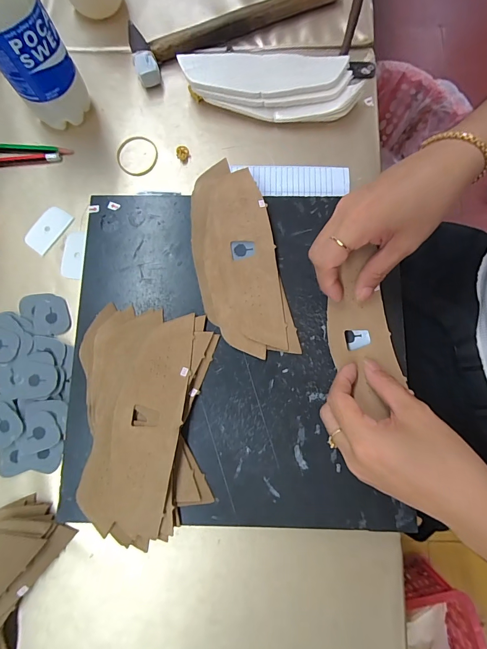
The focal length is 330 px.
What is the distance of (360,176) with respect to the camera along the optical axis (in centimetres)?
36.1

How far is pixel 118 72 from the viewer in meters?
0.39

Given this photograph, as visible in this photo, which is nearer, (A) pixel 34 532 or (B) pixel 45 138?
(A) pixel 34 532

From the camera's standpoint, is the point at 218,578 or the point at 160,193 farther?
the point at 160,193

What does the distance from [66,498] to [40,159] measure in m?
0.34

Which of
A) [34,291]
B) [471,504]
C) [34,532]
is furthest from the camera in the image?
[34,291]

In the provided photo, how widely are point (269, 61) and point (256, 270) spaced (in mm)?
235

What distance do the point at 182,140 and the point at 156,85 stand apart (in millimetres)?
76

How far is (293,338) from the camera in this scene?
0.31 m

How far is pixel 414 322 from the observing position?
331mm

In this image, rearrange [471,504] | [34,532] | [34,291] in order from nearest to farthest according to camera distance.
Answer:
[471,504] < [34,532] < [34,291]

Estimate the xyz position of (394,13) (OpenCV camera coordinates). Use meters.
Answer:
(0.549, -1.132, 1.219)

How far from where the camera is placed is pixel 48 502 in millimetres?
304

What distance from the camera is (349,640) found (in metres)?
0.29

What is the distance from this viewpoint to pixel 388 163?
97.8cm

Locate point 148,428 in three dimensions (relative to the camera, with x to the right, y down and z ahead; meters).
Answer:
(-0.078, 0.086, 0.275)

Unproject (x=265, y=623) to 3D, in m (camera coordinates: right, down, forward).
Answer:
(0.019, 0.258, 0.289)

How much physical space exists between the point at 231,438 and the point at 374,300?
174 millimetres

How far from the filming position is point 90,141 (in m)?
0.38

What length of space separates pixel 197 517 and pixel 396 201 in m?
0.29

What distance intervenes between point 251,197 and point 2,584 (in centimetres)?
38.7

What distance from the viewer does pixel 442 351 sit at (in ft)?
1.06
